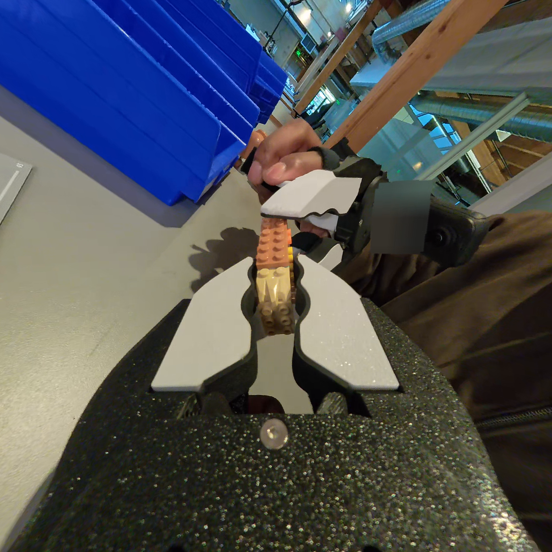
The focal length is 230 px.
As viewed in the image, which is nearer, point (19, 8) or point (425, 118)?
point (19, 8)

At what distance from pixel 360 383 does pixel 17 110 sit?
0.31m

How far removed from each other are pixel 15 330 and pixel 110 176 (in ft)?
0.51

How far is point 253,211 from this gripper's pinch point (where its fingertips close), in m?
0.25

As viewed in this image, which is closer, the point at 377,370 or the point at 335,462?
the point at 335,462

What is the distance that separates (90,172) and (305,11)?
736.2 cm

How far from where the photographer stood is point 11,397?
0.10m

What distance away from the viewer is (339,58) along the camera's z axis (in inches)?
175.55

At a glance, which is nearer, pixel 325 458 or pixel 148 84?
pixel 325 458

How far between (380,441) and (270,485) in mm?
24

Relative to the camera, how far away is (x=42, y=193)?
162 mm

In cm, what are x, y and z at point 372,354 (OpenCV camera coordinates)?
(3.0, 2.4, 7.1)

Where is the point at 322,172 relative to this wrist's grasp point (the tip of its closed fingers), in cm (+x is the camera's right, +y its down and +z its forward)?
(3.1, -5.7, 0.5)

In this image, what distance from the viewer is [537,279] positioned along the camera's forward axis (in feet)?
0.84

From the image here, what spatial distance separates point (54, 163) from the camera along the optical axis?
0.18 m

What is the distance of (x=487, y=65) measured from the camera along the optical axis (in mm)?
2776

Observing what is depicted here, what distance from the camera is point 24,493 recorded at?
3.54 inches

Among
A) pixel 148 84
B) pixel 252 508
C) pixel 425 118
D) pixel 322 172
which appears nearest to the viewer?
pixel 252 508

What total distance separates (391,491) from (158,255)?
20.5 centimetres

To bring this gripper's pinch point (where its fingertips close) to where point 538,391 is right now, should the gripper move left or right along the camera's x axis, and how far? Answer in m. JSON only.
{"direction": "right", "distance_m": 0.251}

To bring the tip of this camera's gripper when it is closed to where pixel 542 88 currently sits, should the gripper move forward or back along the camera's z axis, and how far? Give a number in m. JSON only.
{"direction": "forward", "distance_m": 1.915}

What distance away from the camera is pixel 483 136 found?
7.768ft

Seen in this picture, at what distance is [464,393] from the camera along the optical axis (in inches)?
10.38

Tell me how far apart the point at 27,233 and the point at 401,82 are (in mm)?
1830

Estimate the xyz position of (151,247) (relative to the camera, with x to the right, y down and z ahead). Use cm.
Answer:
(-10.7, -2.4, 19.8)

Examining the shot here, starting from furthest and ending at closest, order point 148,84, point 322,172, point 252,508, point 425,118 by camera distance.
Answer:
point 425,118 → point 148,84 → point 322,172 → point 252,508

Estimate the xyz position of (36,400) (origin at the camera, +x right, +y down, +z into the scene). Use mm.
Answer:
(-109, 57, 106)
